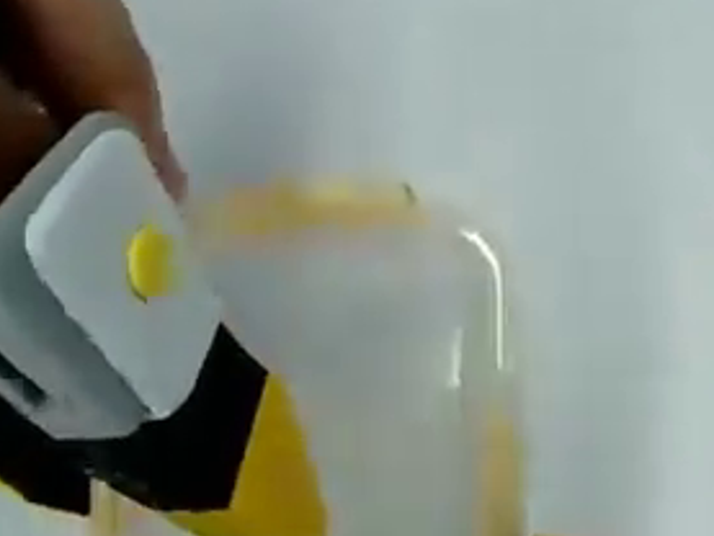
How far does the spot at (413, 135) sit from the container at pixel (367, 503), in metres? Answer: 0.145 meters.
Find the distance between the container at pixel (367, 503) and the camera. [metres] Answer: 0.185 meters.
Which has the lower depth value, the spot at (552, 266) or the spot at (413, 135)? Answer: The spot at (552, 266).
